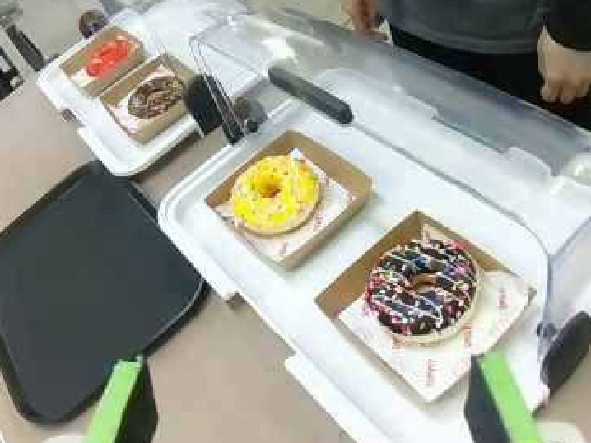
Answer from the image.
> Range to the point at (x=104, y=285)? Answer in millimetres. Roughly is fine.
About 657 millimetres from the camera.
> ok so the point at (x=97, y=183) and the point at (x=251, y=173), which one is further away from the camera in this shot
It's the point at (x=97, y=183).
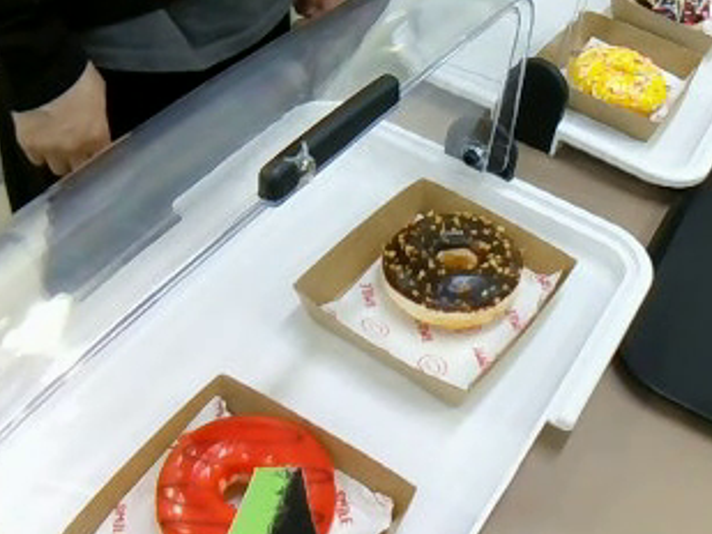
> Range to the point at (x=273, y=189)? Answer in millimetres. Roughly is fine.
About 326 millimetres from the camera.
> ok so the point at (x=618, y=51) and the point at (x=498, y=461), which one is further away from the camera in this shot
It's the point at (x=618, y=51).
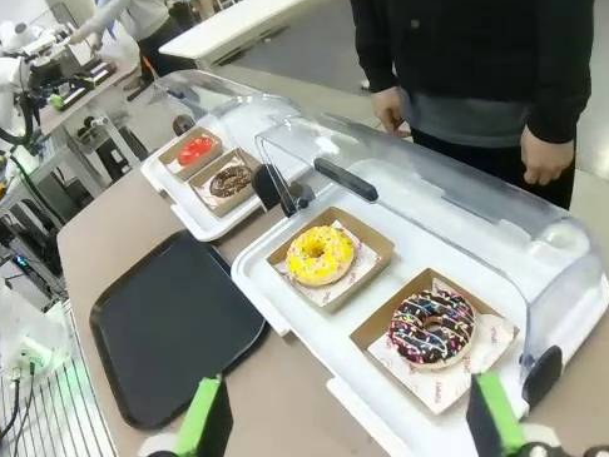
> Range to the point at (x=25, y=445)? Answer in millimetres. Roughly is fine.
About 778 millimetres from the camera.
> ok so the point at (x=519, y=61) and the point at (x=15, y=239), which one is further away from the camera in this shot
It's the point at (x=15, y=239).
